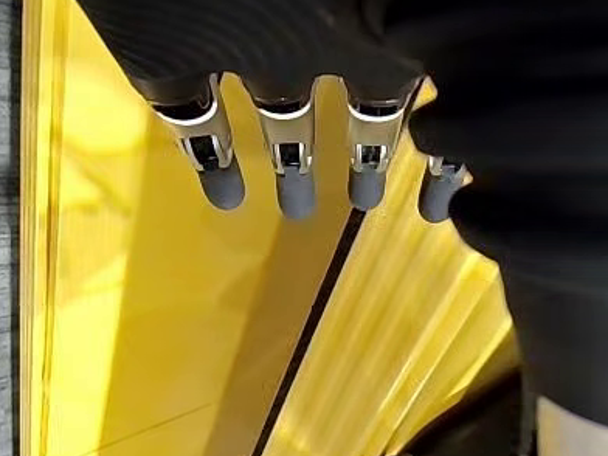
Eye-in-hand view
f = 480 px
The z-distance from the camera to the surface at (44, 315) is 50.5 centimetres.
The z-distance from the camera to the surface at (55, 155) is 43.8 centimetres.
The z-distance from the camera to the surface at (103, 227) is 50.0 centimetres.
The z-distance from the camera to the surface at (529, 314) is 6.6 centimetres.
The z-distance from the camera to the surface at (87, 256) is 50.4 centimetres.
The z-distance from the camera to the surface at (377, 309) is 17.7 centimetres.
